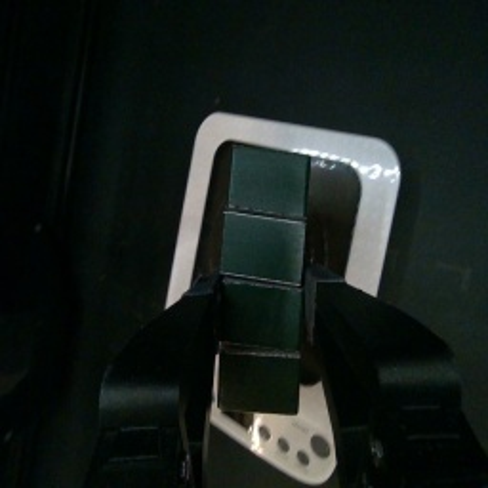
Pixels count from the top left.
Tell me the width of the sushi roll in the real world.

3.5 cm.

